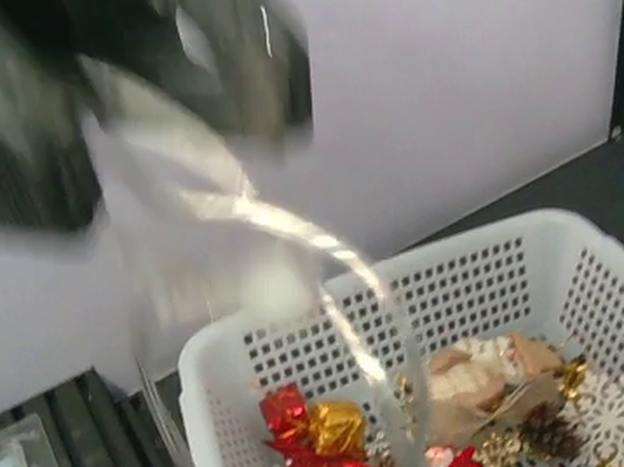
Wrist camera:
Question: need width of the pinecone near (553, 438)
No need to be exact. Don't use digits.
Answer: forty-seven millimetres

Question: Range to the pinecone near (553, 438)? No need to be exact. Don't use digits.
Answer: five hundred four millimetres

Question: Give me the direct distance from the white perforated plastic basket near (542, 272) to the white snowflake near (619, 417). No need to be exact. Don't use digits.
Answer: one hundred fifty millimetres

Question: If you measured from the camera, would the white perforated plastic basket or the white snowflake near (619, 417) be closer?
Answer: the white snowflake

